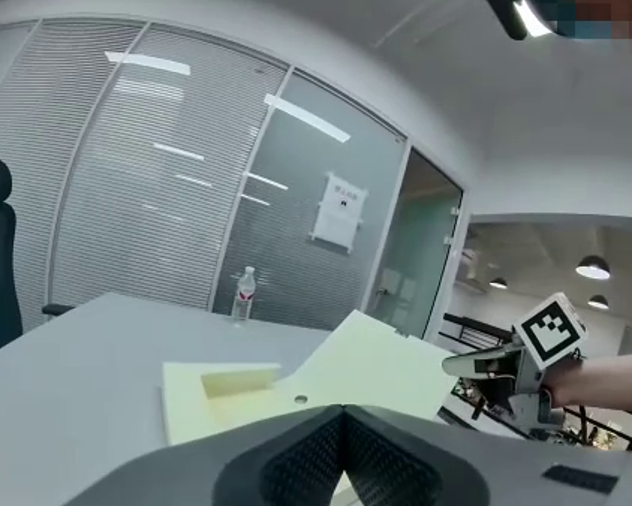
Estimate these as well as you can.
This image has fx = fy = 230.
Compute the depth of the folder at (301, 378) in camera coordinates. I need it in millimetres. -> Around 499 millimetres.
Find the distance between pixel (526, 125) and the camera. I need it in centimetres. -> Around 184.9 centimetres.
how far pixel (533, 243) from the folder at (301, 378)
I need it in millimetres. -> Around 4529 millimetres.
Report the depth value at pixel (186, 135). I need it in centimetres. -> Around 127.0 centimetres.
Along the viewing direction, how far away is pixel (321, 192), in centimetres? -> Around 158.1 centimetres.
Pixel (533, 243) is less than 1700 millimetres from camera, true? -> No.
